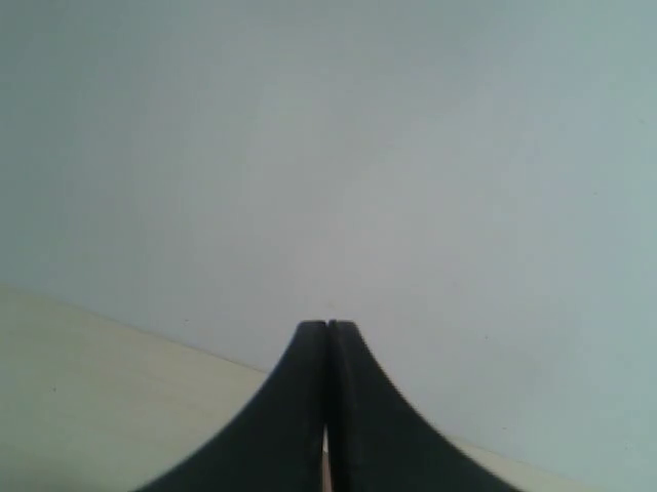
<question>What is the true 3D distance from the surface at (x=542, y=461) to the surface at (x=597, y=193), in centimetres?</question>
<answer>42.6 centimetres</answer>
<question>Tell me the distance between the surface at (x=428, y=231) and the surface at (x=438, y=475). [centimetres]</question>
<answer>65.2 centimetres</answer>
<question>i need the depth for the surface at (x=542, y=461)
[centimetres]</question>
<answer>79.7 centimetres</answer>
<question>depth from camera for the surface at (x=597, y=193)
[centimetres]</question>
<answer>71.1 centimetres</answer>
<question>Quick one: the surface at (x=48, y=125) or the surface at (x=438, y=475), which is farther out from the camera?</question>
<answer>The surface at (x=48, y=125)</answer>
